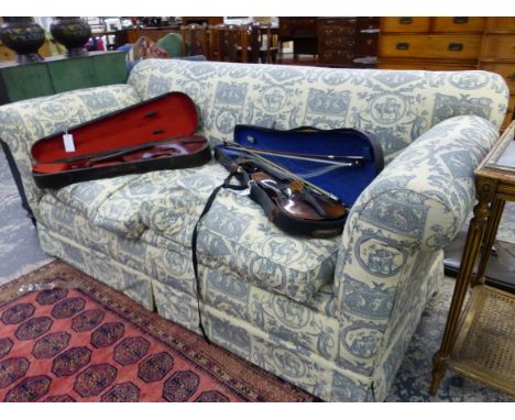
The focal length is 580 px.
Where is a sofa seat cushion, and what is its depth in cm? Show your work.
Position in the image: (240, 235)
Edges: (143, 202), (330, 282)
Span in pixels = sqrt((330 - 143)^2 + (282 - 202)^2) = 203 px
Actual span: about 72.5 cm
Depth = focal length * actual span / span in pixels = 580 * 72.5 / 203 = 207.1 cm
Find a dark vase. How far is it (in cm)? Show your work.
Position in the image: (72, 34)
Edges: (56, 18), (87, 53)
Span in pixels = sqrt((87 - 56)^2 + (53 - 18)^2) = 47 px
Actual span: about 24.6 cm
Depth = focal length * actual span / span in pixels = 580 * 24.6 / 47 = 303.6 cm
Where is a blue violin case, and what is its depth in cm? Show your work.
Position in the image: (303, 173)
Edges: (215, 155), (369, 181)
Span in pixels = sqrt((369 - 215)^2 + (181 - 155)^2) = 156 px
Actual span: about 61.0 cm
Depth = focal length * actual span / span in pixels = 580 * 61.0 / 156 = 226.8 cm
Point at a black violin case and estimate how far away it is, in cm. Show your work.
Position in the image: (123, 143)
Edges: (33, 165), (196, 125)
Span in pixels = sqrt((196 - 33)^2 + (165 - 125)^2) = 168 px
Actual span: about 78.2 cm
Depth = focal length * actual span / span in pixels = 580 * 78.2 / 168 = 270.0 cm
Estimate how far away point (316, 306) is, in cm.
197.6
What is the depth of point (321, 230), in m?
2.013
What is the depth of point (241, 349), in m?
2.233
